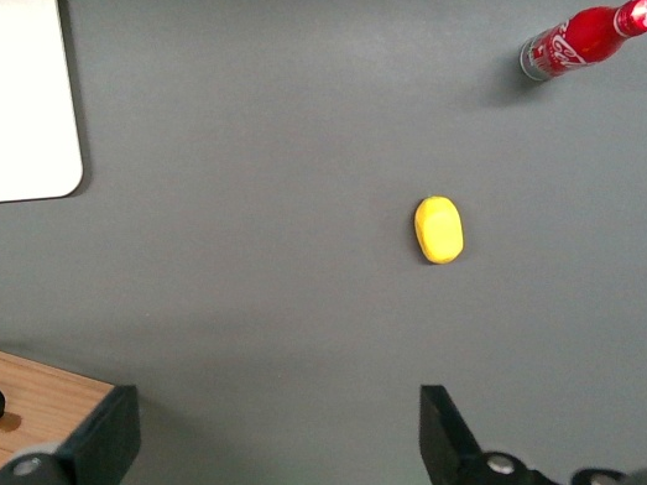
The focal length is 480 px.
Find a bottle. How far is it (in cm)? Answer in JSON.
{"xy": [590, 37], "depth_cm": 42.7}
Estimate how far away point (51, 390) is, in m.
0.577
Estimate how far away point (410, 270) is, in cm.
59.9
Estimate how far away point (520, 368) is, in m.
0.617
